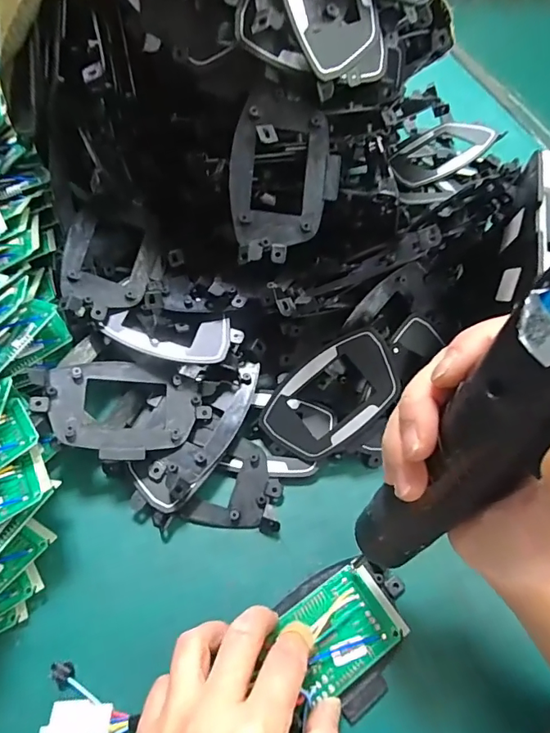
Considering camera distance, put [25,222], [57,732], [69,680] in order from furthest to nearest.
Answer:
[25,222], [69,680], [57,732]

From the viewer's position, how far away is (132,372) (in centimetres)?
33.1

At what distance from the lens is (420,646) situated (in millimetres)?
277

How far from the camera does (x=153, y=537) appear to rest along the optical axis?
306 mm

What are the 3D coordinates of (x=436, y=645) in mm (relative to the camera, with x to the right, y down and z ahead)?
(98, 169, 276)

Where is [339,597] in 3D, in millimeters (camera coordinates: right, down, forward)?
(39, 142, 281)

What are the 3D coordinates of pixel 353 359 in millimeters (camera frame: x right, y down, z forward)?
(55, -5, 316)

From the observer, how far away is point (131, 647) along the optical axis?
0.903ft

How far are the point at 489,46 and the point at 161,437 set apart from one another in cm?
100.2

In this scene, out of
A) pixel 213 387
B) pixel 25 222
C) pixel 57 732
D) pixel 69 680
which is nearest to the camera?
pixel 57 732

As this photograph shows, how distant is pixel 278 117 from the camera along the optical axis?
0.30 meters

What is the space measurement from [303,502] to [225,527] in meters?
0.06

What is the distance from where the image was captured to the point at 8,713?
0.830 feet

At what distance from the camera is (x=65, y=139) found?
12.90 inches

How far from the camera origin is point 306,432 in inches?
12.78

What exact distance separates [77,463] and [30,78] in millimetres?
272

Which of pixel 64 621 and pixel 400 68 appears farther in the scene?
pixel 400 68

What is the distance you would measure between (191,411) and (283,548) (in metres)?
0.11

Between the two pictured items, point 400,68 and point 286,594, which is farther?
point 400,68

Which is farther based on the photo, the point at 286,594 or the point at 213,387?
the point at 213,387

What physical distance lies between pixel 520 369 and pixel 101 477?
11.14 inches

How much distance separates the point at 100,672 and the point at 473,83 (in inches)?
29.94

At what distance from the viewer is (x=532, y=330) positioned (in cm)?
13.0
